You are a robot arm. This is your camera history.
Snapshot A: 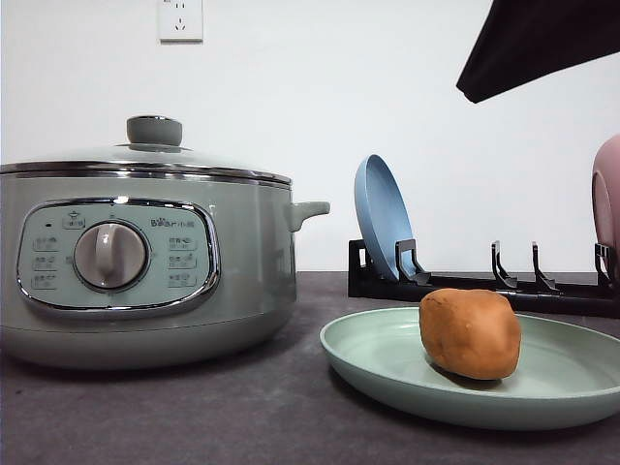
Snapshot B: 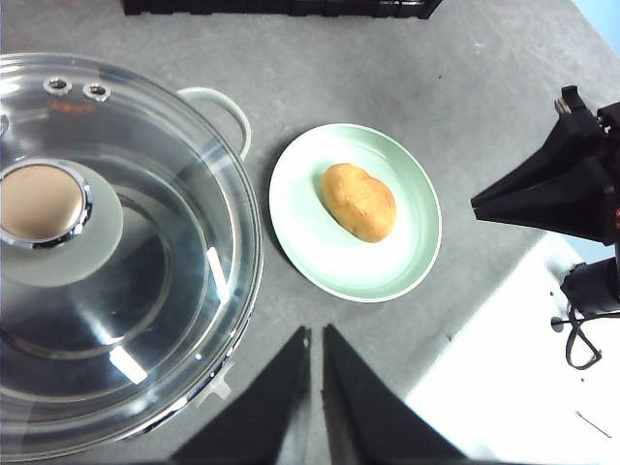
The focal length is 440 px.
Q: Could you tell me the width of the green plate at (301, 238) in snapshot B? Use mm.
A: 202
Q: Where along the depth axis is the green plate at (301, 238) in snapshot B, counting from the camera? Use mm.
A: 467
